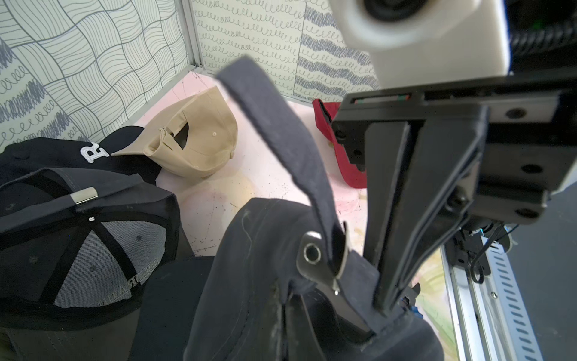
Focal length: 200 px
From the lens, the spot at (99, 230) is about 316 mm away.
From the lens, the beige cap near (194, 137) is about 431 mm away.
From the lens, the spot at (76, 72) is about 374 mm away.
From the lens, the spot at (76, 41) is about 362 mm away.
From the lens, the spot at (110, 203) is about 241 mm away.
